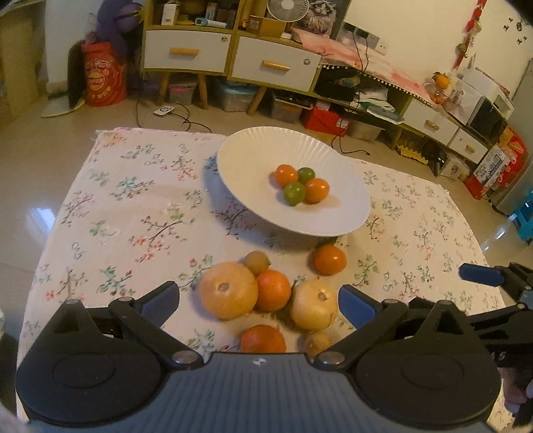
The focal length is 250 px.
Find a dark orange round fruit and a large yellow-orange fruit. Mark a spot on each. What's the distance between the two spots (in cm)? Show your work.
Dark orange round fruit: pixel (262, 338), depth: about 18.8 cm
Large yellow-orange fruit: pixel (228, 292), depth: about 19.9 cm
Difference across the image: about 4.6 cm
Depth difference = 19.9 - 18.8 = 1.1 cm
Straight-line distance = sqrt(difference across the image^2 + depth difference^2) = sqrt(4.6^2 + 1.1^2) = 4.7 cm
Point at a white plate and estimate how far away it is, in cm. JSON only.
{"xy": [250, 154], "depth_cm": 34.4}
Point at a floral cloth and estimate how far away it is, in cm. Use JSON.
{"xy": [149, 214], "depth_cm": 26.6}
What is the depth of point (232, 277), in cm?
20.5
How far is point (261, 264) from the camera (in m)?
0.241
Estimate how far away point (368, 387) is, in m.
0.043
